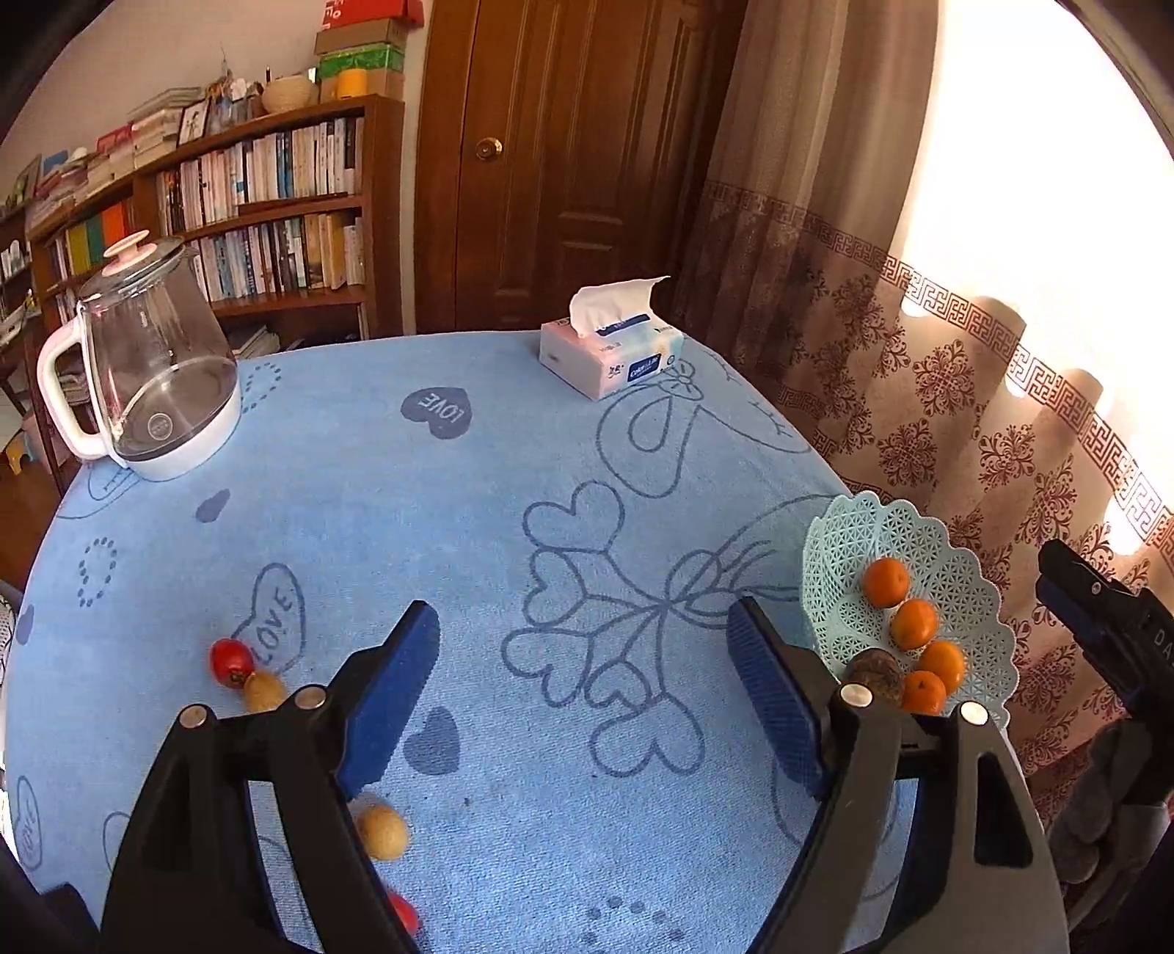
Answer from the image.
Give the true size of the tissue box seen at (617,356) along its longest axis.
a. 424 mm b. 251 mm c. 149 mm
c.
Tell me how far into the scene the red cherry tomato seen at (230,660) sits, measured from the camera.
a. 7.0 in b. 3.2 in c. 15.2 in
a.
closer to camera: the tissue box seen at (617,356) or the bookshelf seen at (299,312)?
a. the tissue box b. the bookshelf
a.
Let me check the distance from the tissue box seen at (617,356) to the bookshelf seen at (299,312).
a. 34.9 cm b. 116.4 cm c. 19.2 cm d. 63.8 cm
b.
